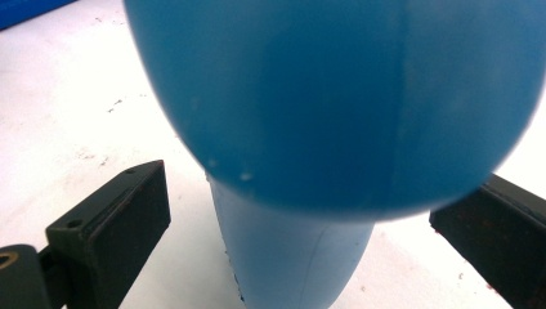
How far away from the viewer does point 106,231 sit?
0.198ft

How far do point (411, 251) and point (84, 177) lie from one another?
218 millimetres

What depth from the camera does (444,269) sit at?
0.523ft

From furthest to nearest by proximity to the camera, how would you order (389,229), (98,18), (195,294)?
(98,18) > (389,229) > (195,294)

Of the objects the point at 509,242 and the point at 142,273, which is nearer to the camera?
the point at 509,242

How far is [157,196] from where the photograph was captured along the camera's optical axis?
0.08m

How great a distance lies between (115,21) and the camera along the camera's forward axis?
0.997 ft

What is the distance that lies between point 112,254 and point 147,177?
2.2 centimetres

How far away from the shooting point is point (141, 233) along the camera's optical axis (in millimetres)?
75

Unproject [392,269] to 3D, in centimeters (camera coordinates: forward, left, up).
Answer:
(15.9, -6.8, -6.6)

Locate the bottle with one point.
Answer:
(322,104)

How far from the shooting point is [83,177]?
0.19 m

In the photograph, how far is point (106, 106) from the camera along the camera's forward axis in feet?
0.76

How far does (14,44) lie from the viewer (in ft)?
0.91

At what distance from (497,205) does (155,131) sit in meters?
0.21

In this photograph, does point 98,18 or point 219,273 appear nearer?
point 219,273

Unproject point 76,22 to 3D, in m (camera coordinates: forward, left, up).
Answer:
(0.301, 0.213, 0.143)

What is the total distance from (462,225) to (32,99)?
306 millimetres
